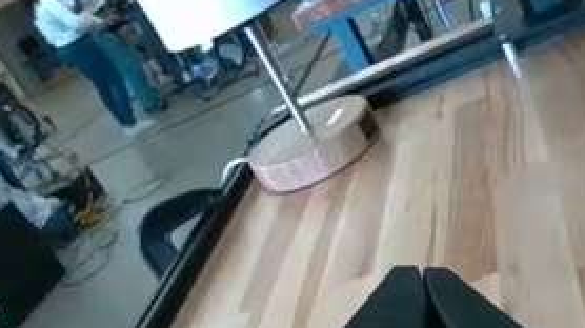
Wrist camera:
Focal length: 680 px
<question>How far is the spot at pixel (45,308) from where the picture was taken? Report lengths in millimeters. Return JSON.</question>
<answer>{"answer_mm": 3591}</answer>
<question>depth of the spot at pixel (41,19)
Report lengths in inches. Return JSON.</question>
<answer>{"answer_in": 189.3}</answer>
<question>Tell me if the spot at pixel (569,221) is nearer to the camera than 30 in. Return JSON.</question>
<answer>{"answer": true}</answer>
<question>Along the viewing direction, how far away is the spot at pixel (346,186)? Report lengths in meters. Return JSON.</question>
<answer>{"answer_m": 0.633}</answer>
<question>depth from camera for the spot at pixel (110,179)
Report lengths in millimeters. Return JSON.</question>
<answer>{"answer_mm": 4839}</answer>
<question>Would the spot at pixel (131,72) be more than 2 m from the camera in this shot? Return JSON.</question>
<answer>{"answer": true}</answer>
